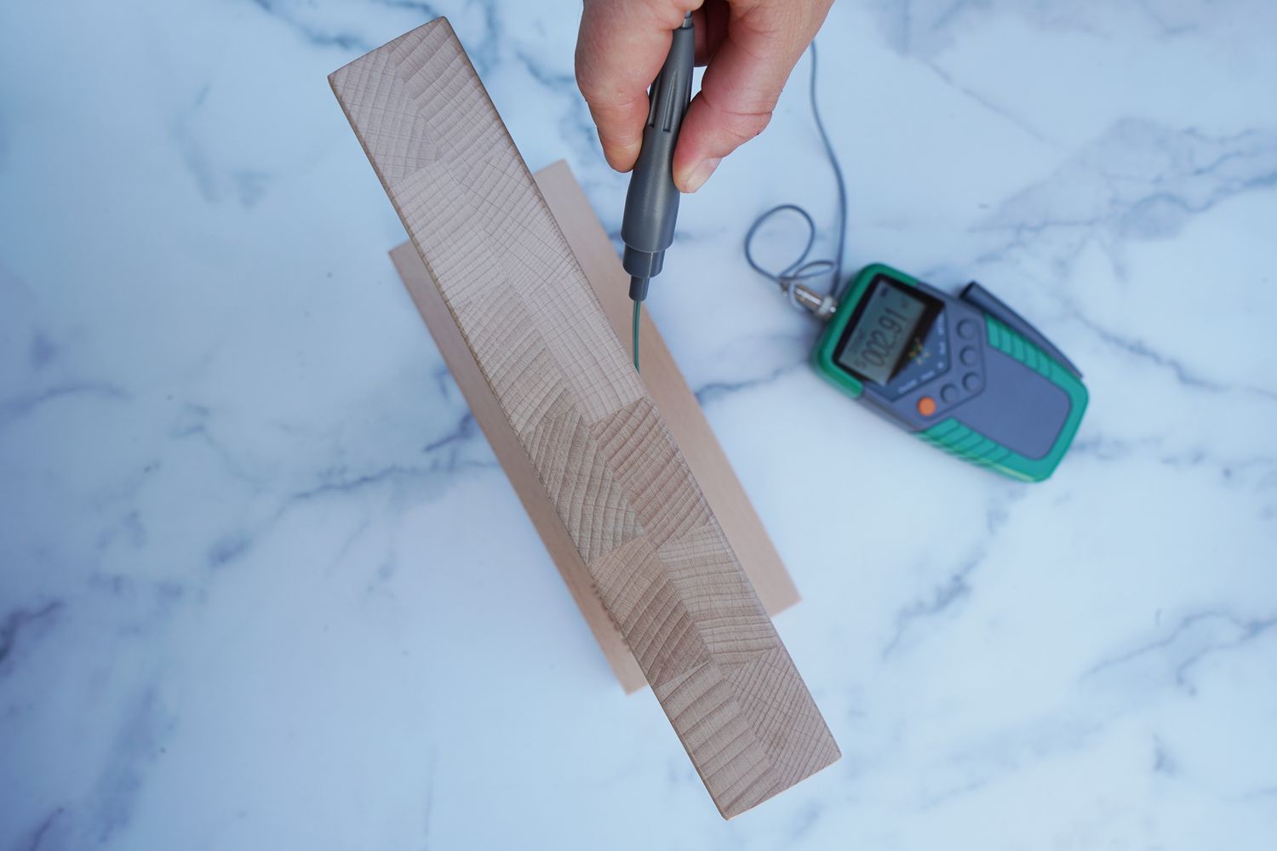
The longest side of the green rubber meter casing is approximately 140 mm.
The long wooden board at column 585, row 420 is roughly 48 mm across.
The distance between the lens and the black probe pen is 388 mm.
Width-wise, the green rubber meter casing comes in at 83 mm.
Out of the long wooden board at column 585, row 420 and the lcd display screen, closest to the camera is the long wooden board.
The object referred to as the long wooden board at column 585, row 420 is roughly 304 mm long.
The segment joining the green rubber meter casing at column 955, row 372 and the long wooden board at column 585, row 420 has a length of 247 mm.
The green rubber meter casing is at a depth of 529 mm.
